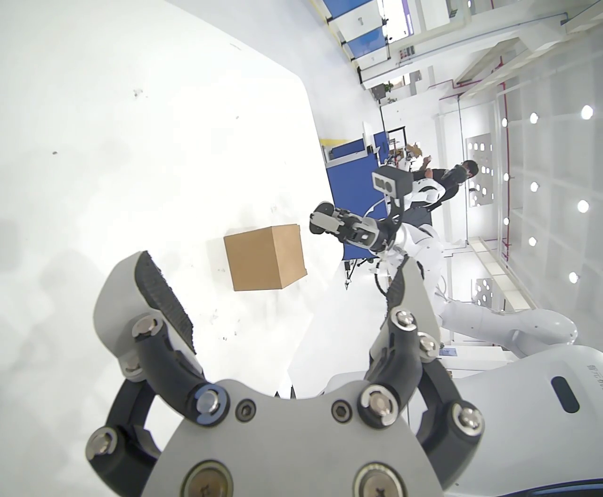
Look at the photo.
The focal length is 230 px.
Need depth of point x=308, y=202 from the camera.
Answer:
approximately 0.61m
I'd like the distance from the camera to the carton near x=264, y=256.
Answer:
approximately 0.29m
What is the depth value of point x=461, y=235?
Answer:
approximately 6.45m
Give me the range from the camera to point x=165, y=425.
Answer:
approximately 0.21m
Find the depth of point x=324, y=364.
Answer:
approximately 2.34m
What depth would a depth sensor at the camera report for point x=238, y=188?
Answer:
approximately 0.36m
